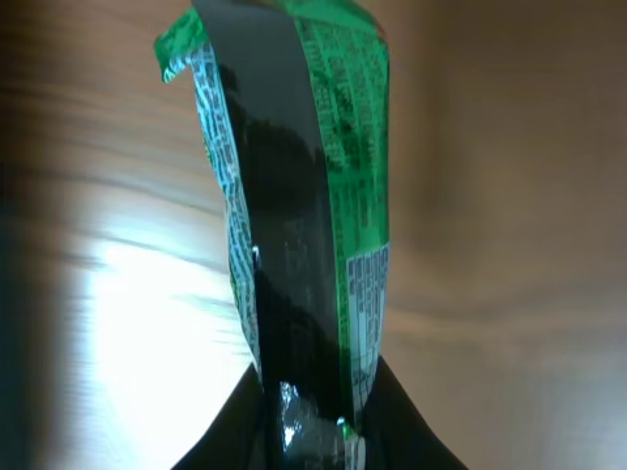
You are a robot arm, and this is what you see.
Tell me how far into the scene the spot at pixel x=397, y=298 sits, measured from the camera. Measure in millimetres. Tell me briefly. I'd estimate 193 mm.
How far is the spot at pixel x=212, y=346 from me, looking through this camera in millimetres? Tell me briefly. Its depth is about 202 mm.
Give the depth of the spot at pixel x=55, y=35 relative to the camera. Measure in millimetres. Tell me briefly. It's about 164 mm away.
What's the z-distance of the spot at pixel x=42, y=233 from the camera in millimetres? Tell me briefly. Depth: 187 mm.
